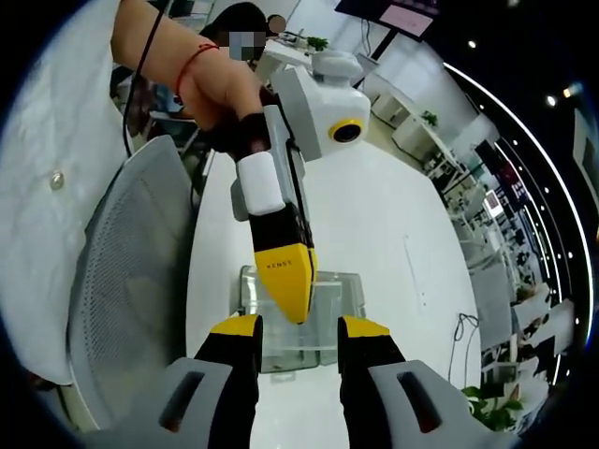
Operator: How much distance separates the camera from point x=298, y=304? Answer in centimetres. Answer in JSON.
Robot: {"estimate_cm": 10.8}
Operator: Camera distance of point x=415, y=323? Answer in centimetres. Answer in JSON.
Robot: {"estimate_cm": 42.3}
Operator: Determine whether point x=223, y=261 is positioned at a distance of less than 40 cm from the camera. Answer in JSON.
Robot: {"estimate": true}
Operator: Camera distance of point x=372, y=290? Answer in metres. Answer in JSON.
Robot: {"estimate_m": 0.415}
